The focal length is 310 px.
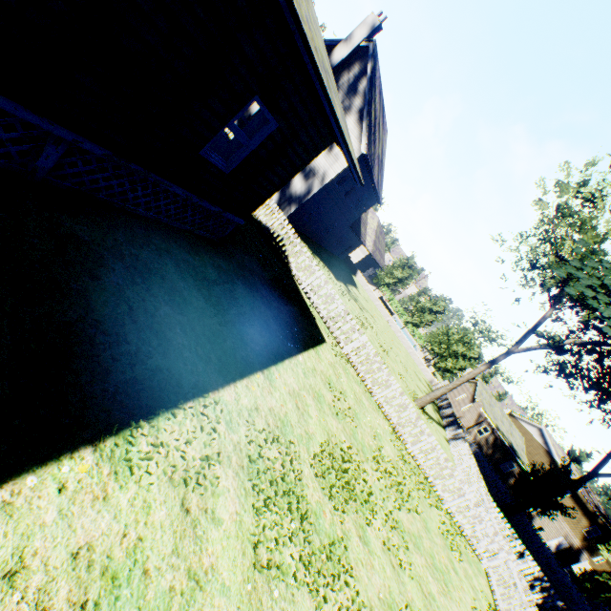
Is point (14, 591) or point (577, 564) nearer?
point (14, 591)

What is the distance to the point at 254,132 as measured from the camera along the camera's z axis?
9.08m

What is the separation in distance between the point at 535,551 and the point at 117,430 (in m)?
35.9

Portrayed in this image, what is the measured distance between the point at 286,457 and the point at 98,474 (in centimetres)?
339

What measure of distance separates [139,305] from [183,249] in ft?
8.98

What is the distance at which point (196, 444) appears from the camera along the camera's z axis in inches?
175

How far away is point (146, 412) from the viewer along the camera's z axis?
410cm

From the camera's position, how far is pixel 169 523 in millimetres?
3518

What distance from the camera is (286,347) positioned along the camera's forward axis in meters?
9.16

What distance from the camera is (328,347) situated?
12.6 m

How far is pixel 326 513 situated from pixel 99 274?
19.7 ft

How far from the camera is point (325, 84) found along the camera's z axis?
4746 millimetres

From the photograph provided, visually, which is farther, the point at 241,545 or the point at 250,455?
the point at 250,455

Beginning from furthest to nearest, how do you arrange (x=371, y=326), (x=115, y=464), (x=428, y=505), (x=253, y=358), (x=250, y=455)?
(x=371, y=326) > (x=428, y=505) > (x=253, y=358) > (x=250, y=455) > (x=115, y=464)

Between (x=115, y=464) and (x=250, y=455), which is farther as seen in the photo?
(x=250, y=455)

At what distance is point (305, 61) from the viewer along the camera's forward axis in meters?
4.34

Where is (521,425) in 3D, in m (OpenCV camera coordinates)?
(35.39, 19.61, 50.00)

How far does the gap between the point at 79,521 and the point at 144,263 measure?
14.2ft

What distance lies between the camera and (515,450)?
39.3m

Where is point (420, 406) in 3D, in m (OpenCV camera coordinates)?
(8.05, 7.05, 21.38)

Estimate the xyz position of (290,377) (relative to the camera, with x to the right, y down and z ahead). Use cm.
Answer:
(-40, 193, 819)

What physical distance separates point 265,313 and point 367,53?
66.7 ft

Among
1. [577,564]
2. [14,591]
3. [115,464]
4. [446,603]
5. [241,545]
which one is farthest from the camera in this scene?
[577,564]
